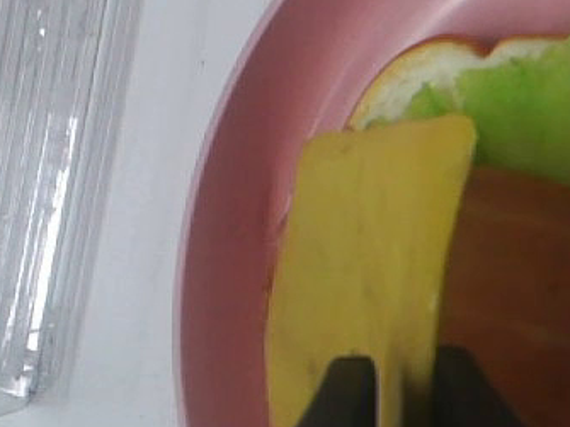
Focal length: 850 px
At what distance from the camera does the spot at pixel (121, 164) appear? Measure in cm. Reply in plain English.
The spot at pixel (121, 164) appears at a camera distance of 28.5 cm.
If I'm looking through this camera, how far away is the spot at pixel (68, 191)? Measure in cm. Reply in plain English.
The spot at pixel (68, 191) appears at a camera distance of 29.8 cm.
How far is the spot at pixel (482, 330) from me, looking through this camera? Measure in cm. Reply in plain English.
From the lens, the spot at pixel (482, 330) is about 16.1 cm away.
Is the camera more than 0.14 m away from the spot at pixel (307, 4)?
Yep.
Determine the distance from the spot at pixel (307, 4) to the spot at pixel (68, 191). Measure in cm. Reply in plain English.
Measured point to point, the spot at pixel (307, 4) and the spot at pixel (68, 191) are 13.0 cm apart.
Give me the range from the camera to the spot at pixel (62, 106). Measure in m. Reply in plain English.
From the viewpoint of this photo, the spot at pixel (62, 106) is 0.302 m away.
